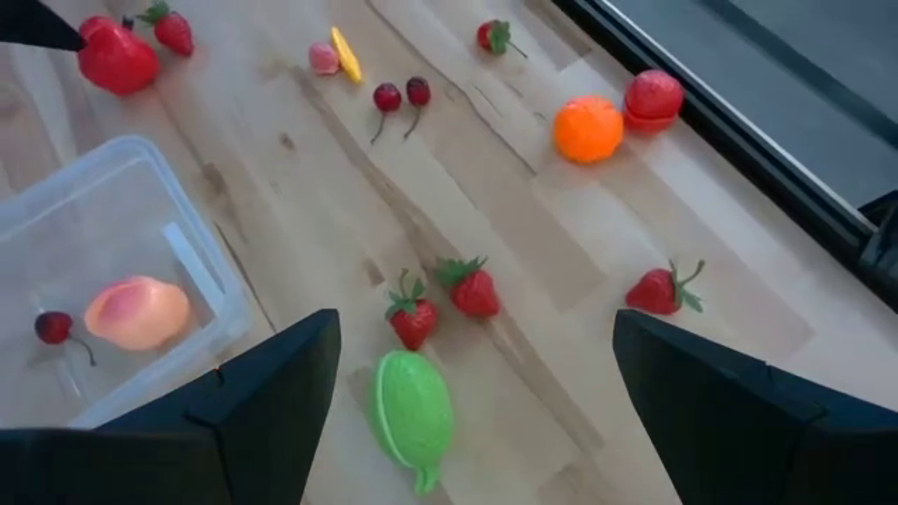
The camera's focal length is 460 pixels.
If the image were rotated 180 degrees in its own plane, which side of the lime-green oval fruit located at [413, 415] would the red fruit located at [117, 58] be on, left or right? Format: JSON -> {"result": "right"}
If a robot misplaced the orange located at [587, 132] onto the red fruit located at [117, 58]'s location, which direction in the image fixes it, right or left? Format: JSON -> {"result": "right"}
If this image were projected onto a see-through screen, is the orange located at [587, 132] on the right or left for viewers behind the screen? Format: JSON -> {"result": "left"}
